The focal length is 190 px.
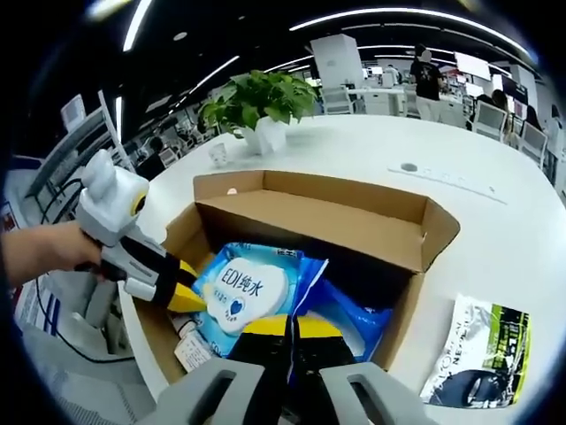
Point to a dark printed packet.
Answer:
(478, 350)

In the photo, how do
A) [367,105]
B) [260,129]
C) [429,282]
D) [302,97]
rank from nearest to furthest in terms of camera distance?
1. [429,282]
2. [302,97]
3. [260,129]
4. [367,105]

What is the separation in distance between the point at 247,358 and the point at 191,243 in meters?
0.246

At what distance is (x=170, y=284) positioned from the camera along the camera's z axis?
0.509 ft

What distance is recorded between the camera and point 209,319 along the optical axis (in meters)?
0.157

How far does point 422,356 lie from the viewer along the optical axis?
11.0 centimetres

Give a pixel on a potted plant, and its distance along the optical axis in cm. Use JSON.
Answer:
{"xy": [256, 102], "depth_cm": 45.0}

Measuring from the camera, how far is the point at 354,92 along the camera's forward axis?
2372 mm

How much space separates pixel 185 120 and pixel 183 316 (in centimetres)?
652.0

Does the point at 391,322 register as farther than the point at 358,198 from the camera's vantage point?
No

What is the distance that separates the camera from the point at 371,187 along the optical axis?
24.0 cm

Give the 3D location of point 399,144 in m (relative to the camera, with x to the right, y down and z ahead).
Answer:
(0.308, -0.236, 0.432)

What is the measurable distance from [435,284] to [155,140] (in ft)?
20.479

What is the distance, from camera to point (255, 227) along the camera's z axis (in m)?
0.186

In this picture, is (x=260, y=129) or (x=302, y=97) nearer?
(x=302, y=97)

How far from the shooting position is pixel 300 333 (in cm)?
8.3

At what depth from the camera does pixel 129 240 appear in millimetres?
155

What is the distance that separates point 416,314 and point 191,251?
31.3 centimetres

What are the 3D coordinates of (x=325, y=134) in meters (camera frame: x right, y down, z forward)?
(0.130, -0.349, 0.629)
